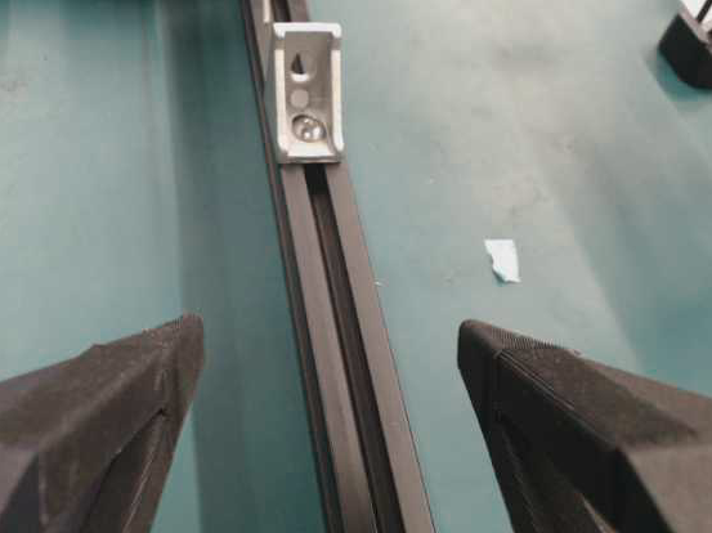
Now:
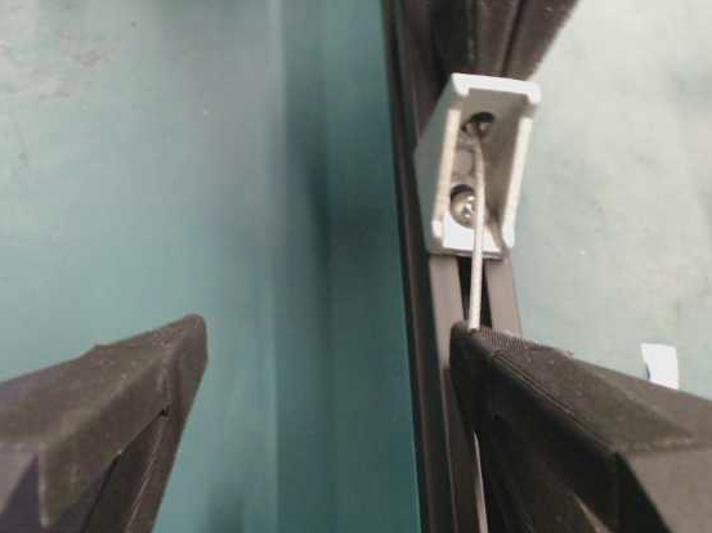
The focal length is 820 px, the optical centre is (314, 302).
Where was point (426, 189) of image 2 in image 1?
[272, 117]
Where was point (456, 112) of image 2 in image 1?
[280, 51]
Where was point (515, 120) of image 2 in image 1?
[328, 53]
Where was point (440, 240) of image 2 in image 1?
[286, 151]
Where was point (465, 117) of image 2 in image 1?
[290, 57]
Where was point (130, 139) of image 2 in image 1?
[49, 139]
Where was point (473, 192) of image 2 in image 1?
[309, 117]
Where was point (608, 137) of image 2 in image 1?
[446, 98]
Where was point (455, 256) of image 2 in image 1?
[300, 164]
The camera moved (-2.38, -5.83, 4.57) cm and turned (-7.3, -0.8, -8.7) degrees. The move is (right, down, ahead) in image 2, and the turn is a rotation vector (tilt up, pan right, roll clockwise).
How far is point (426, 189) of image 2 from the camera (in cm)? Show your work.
Match in image 1: (272, 117)
Lens distortion: small
With the camera's turn undone = (272, 117) rotated by (7.3, 0.8, 8.7) degrees = (320, 0)
Parallax in y = 0 - 189 = -189 px
Pixels from centre = 0 - 302 = -302 px
Depth = (focal length * move down - pixels from centre * move ahead) / parallax = (820 * (-5.83) - (-302) * 4.57) / (-189) = (-4780.6 - (-1380.14)) / (-189) = -3400.46 / (-189) = 18.0 cm
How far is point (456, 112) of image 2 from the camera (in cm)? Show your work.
Match in image 1: (280, 51)
Lens distortion: small
With the camera's turn undone = (280, 51) rotated by (7.3, 0.8, 8.7) degrees = (338, -70)
Parallax in y = -70 - 112 = -182 px
Pixels from centre = -70 - 302 = -372 px
Depth = (focal length * move down - pixels from centre * move ahead) / parallax = (820 * (-5.83) - (-372) * 4.57) / (-182) = (-4780.6 - (-1700.04)) / (-182) = -3080.56 / (-182) = 16.9 cm
